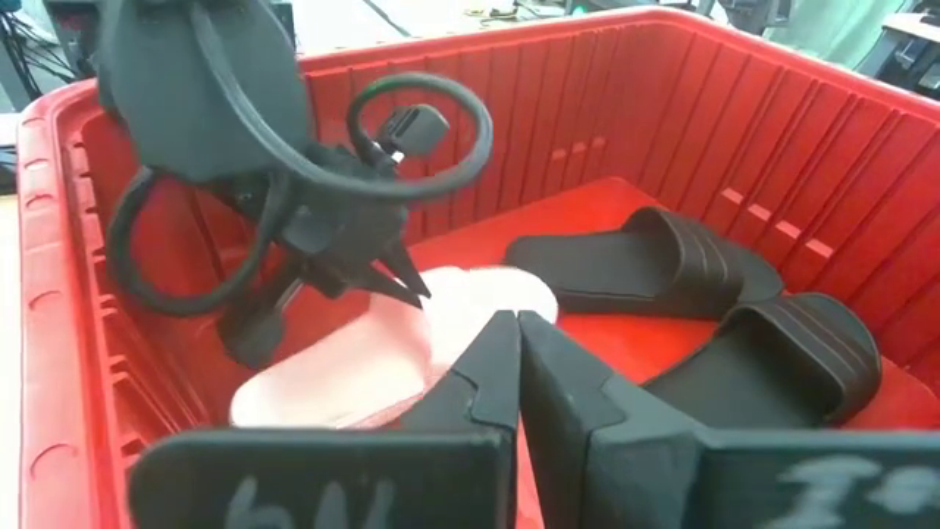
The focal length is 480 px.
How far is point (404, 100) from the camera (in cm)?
38.5
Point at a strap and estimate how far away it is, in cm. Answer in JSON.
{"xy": [846, 362], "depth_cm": 35.6}
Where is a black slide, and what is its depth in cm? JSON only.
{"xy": [654, 269], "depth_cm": 45.3}
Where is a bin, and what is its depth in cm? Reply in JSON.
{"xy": [661, 110], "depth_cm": 54.2}
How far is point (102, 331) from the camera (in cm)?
17.1
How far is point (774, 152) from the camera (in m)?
0.459
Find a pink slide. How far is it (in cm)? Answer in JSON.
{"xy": [347, 384], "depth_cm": 32.0}
